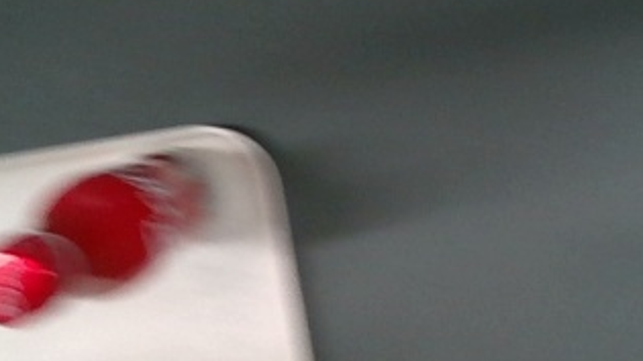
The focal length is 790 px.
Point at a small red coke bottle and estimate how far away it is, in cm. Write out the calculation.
Pixel: (111, 221)
Opposite edges: (60, 194), (106, 287)
Apparent size = sqrt((106 - 60)^2 + (287 - 194)^2) = 104 px
True size: about 4.1 cm
Depth = focal length * true size / apparent size = 790 * 4.1 / 104 = 31.1 cm
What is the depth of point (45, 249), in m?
0.28
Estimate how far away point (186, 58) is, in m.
0.41
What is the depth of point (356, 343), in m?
0.43
